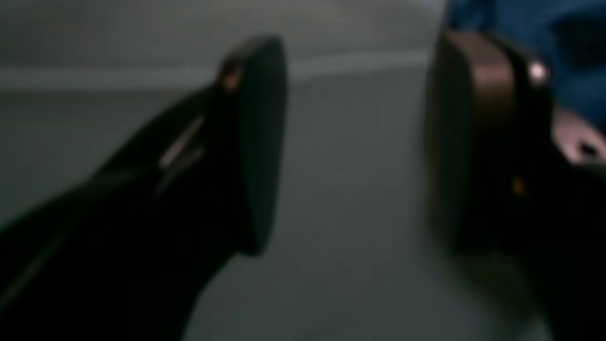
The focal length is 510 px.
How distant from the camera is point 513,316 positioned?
6.90 inches

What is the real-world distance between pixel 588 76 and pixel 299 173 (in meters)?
0.111

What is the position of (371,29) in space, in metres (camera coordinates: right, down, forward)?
(0.031, -0.063, 0.218)

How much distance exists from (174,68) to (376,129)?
84 millimetres

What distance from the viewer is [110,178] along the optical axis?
7.8 cm

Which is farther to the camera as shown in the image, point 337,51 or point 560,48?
point 337,51

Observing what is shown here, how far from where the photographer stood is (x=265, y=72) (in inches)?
4.14

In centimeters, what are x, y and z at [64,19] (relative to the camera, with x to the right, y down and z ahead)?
(-9.4, -6.1, 21.2)

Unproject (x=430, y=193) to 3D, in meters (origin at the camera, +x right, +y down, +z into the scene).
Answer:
(0.049, 0.009, 0.190)

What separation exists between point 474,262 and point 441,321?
0.024m

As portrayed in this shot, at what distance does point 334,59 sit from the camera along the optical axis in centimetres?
21.2

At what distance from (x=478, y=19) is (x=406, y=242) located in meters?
0.095

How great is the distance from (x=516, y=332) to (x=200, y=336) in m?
0.106

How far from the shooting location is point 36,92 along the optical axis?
20.2 centimetres

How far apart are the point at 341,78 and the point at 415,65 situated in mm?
33

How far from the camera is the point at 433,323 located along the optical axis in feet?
0.573

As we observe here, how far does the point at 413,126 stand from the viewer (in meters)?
0.201

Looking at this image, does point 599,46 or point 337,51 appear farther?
point 337,51

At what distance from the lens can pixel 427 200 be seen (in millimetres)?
189

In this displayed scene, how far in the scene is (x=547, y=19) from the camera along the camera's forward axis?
167 millimetres
